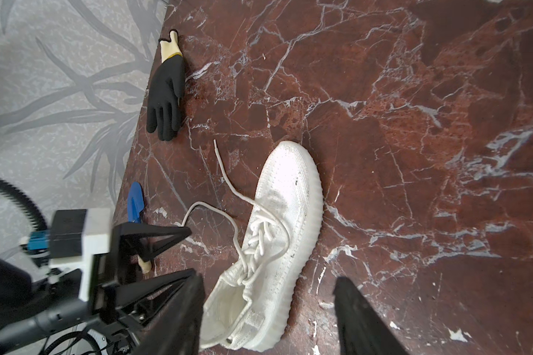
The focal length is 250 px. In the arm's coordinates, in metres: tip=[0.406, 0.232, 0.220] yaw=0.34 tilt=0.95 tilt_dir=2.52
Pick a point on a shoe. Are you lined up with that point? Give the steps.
Shoe: pixel (284, 213)
Going straight down, the gripper lands at: (393, 242)
Error right in the image ≈ -0.105 m
Error up in the image ≈ 0.029 m
Image right, in the arm's axes = (cos(yaw), sin(yaw)) = (cos(0.34), sin(0.34)) = (0.943, 0.333)
Image up, in the arm's axes = (-sin(yaw), cos(yaw)) = (-0.333, 0.943)
Move = error right · image right + error up · image up = -0.105 · (0.943, 0.333) + 0.029 · (-0.333, 0.943) = (-0.109, -0.008) m
Target = tip + move = (0.406, 0.232) + (-0.109, -0.008) = (0.297, 0.224) m
Distance to move = √((-0.109)² + (-0.008)²) = 0.109 m
Lined up (within 0.02 m)? 0.109 ≥ 0.02, so no
